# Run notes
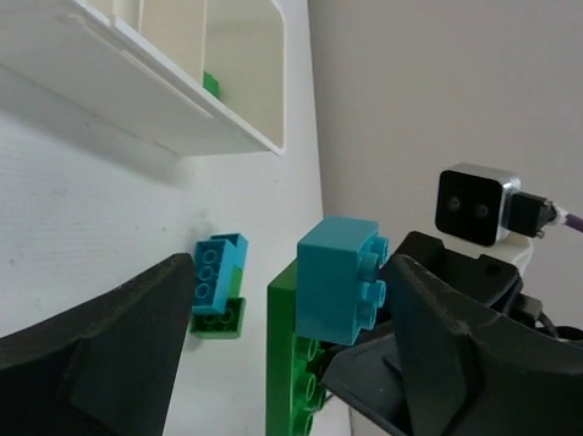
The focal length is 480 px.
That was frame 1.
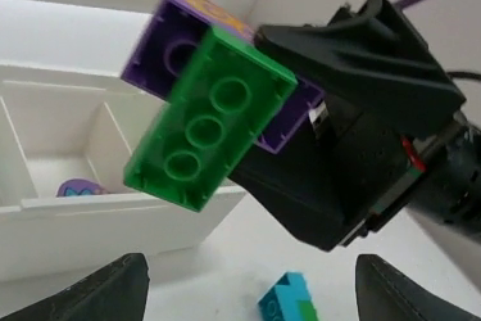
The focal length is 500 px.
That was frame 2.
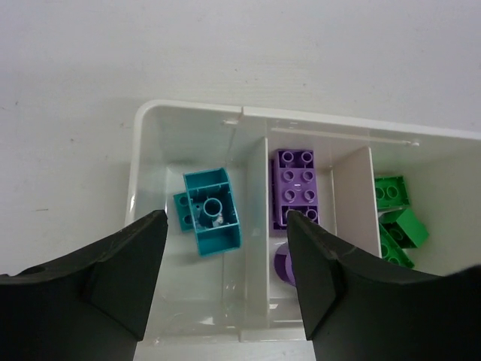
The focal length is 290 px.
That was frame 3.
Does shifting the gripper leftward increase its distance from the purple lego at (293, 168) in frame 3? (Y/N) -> Y
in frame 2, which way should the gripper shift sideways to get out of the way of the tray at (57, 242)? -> right
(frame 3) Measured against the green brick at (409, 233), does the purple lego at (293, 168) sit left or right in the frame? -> left
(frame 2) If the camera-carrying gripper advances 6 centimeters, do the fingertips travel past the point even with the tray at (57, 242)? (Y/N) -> N
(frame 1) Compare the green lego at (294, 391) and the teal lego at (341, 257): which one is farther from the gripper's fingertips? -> green lego
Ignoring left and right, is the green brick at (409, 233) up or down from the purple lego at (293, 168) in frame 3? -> down
